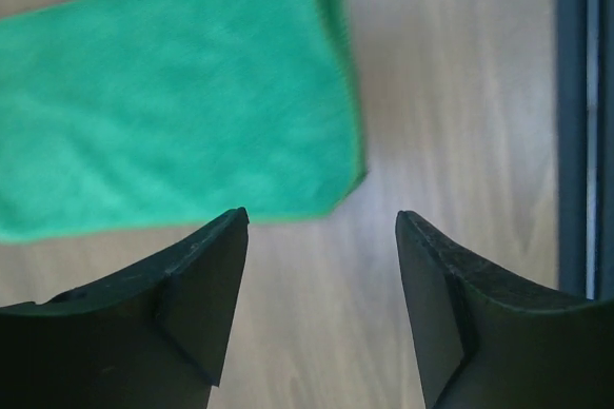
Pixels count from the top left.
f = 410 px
Q: What's the sideways correction so the jaws line up with the green towel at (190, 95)? Reply in plain English.
A: 8.1 centimeters left, approximately.
